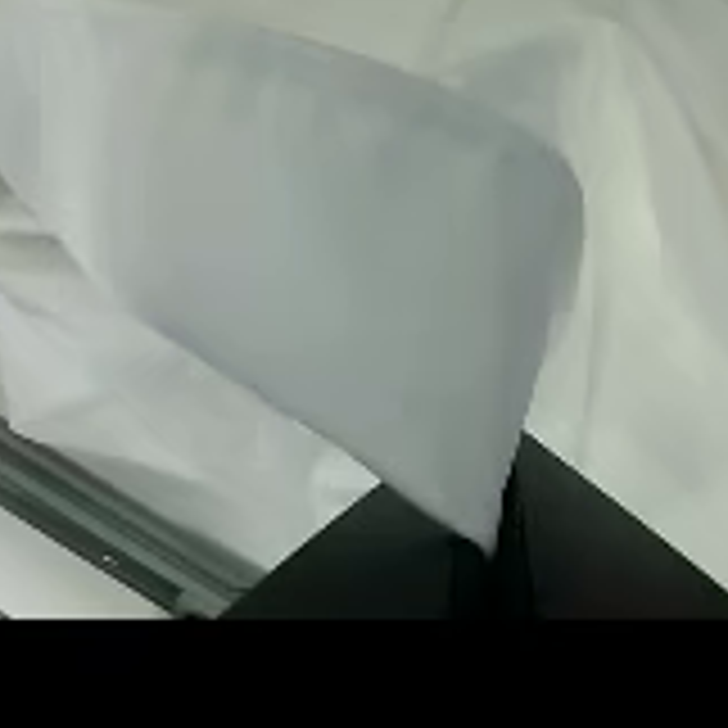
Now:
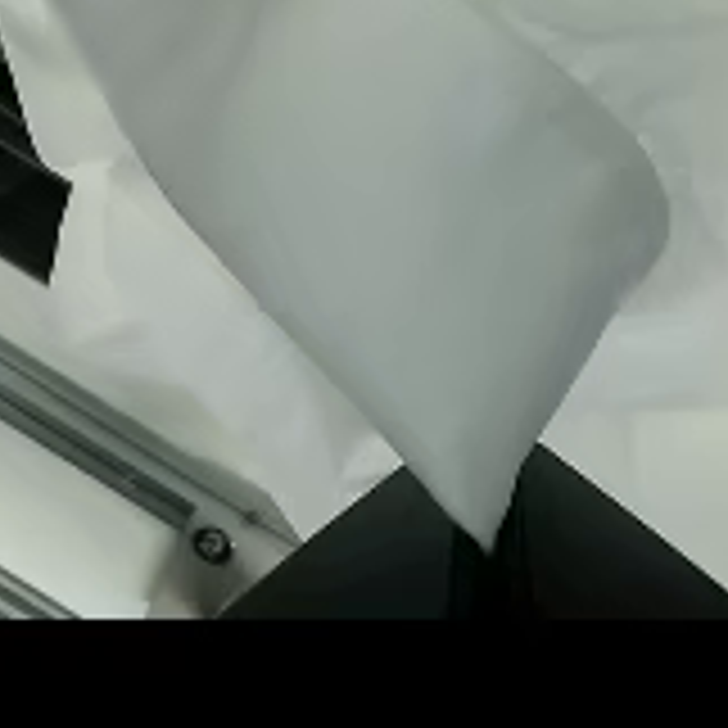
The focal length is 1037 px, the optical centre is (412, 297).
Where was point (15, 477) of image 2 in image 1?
[6, 544]
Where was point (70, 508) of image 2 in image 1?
[64, 579]
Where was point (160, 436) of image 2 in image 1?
[144, 509]
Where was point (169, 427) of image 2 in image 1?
[152, 500]
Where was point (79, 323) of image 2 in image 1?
[36, 394]
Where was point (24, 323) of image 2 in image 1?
out of view
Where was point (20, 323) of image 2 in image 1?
out of view
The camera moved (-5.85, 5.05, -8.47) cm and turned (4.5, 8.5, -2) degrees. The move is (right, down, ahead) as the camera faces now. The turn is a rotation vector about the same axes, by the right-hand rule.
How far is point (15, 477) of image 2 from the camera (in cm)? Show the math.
Same point in image 1: (6, 544)
Lens distortion: small
Without the rotation = (6, 544) rotated by (-4.5, -8.5, 2) degrees = (-207, 636)
Shift in x = -207 − 15 = -222 px
Pixels from centre = -207 − 412 = -619 px
Depth = (focal length × move right − pixels from centre × move ahead) / shift = (1037 × (-5.85) − (-619) × (-8.47)) / (-222) = (-6066.45 − 5242.93) / (-222) = -11309.38 / (-222) = 50.9 cm
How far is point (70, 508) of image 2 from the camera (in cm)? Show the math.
Same point in image 1: (64, 579)
Lens distortion: small
Without the rotation = (64, 579) rotated by (-4.5, -8.5, 2) degrees = (-142, 674)
Shift in x = -142 − 70 = -212 px
Pixels from centre = -142 − 412 = -554 px
Depth = (focal length × move right − pixels from centre × move ahead) / shift = (1037 × (-5.85) − (-554) × (-8.47)) / (-212) = (-6066.45 − 4692.38) / (-212) = -10758.83 / (-212) = 50.7 cm
